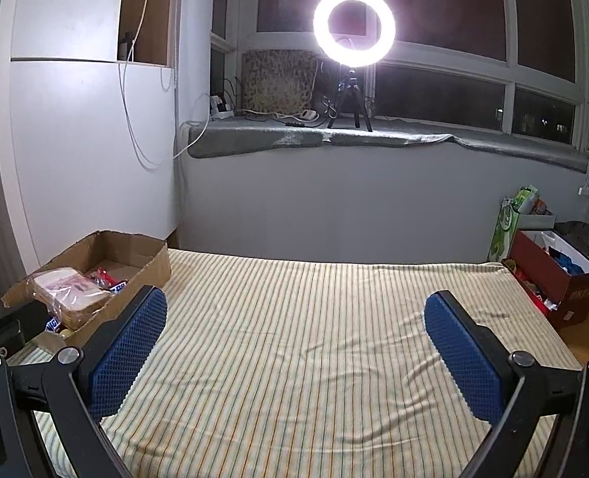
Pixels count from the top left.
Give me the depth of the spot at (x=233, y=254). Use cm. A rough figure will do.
105
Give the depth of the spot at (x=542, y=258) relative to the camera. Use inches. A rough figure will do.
27
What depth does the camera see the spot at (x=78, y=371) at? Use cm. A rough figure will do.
6
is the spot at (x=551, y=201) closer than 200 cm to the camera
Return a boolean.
true
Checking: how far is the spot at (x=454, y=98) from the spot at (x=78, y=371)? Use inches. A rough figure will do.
71
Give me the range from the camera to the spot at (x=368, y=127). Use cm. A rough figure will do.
91
